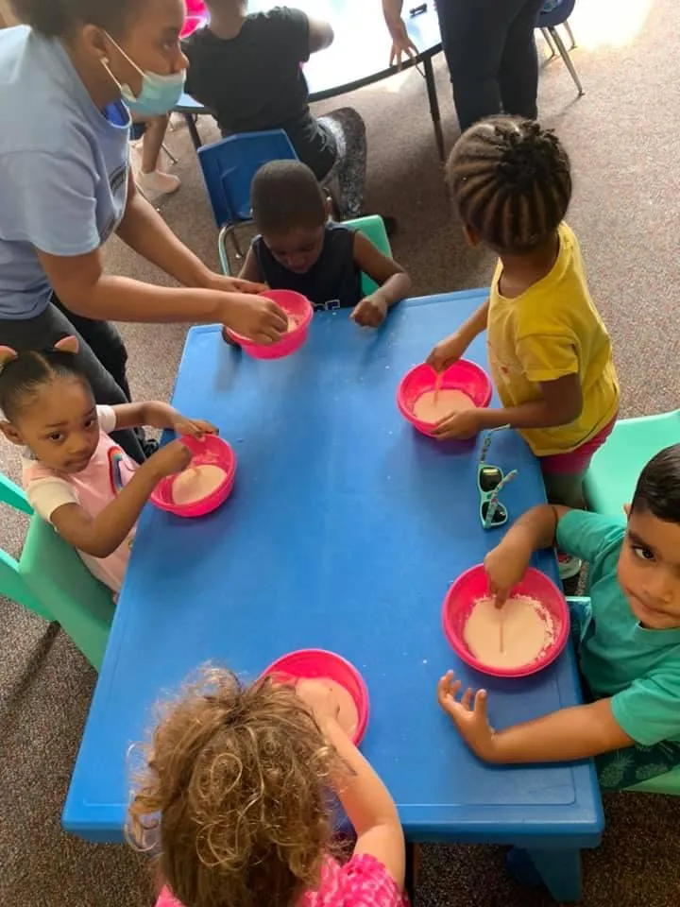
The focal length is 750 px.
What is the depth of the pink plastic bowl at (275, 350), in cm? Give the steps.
Edge pixels: (246, 353), (305, 297)
True span ≈ 16.4 cm
Span in the image = sqrt((305 - 246)^2 + (353 - 297)^2) = 81 px
Distance = focal length * true span / span in the image = 750 * 16.4 / 81 = 151.9 cm
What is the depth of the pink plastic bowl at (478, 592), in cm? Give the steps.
Edge pixels: (441, 620), (570, 620)
True span ≈ 18.0 cm
Span in the image = 570 - 441 = 129 px
Distance = focal length * true span / span in the image = 750 * 18.0 / 129 = 104.7 cm
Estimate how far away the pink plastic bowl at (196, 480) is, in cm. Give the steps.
Edge pixels: (220, 437), (179, 517)
True span ≈ 15.8 cm
Span in the image = sqrt((220 - 179)^2 + (517 - 437)^2) = 90 px
Distance = focal length * true span / span in the image = 750 * 15.8 / 90 = 131.7 cm
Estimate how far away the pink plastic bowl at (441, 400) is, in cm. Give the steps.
Edge pixels: (402, 415), (483, 369)
True span ≈ 16.9 cm
Span in the image = sqrt((483 - 402)^2 + (415 - 369)^2) = 93 px
Distance = focal length * true span / span in the image = 750 * 16.9 / 93 = 136.3 cm
